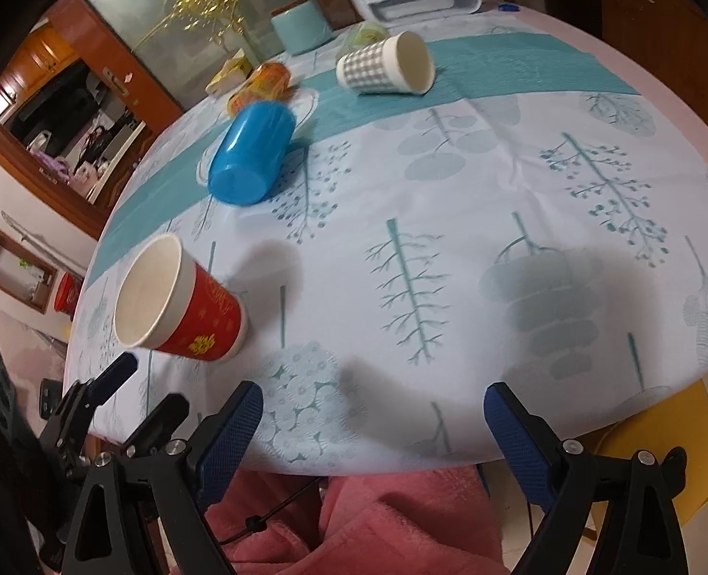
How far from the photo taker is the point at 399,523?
16.3 cm

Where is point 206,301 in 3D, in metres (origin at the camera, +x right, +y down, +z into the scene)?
(-0.089, 0.007, 0.160)

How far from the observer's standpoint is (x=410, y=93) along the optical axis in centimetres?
27.1

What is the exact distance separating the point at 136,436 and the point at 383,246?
19.3 centimetres

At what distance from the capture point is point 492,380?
0.130 metres

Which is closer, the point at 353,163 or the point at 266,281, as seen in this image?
the point at 266,281

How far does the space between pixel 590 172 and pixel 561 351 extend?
0.471 feet

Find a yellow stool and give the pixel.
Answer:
(702, 442)

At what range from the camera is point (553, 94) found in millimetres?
203

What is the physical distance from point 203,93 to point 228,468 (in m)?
1.058

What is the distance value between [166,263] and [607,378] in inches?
10.66

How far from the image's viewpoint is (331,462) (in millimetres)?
143

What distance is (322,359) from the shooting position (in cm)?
17.1

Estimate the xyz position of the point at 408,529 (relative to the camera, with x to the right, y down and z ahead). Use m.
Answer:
(0.036, 0.174, 0.156)

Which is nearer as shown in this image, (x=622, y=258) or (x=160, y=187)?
(x=622, y=258)

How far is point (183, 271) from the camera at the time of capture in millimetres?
140

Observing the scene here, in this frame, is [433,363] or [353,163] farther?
[353,163]

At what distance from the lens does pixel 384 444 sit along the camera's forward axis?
0.137 m

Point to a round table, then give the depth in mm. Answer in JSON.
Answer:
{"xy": [504, 194], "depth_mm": 173}
